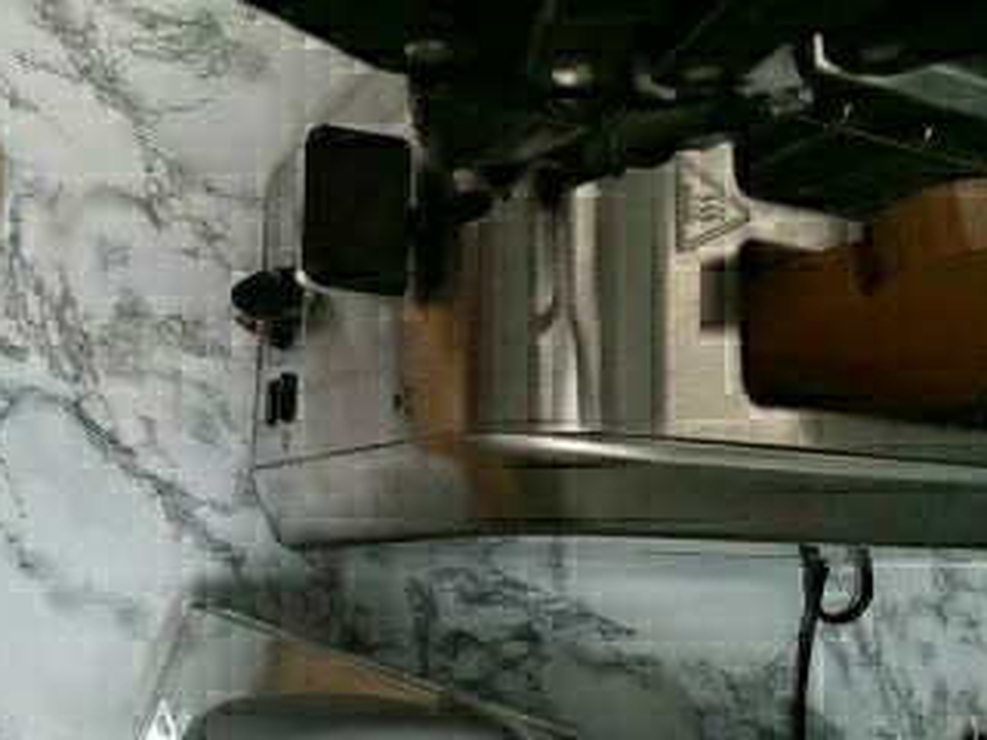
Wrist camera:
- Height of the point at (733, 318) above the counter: 18.6 centimetres
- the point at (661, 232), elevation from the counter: 18.5 centimetres
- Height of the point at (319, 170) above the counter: 15.4 centimetres
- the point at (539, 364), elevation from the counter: 17.4 centimetres
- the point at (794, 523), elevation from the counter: 17.8 centimetres
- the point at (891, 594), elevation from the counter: 0.0 centimetres
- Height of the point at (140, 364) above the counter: 0.0 centimetres
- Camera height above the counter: 34.9 centimetres
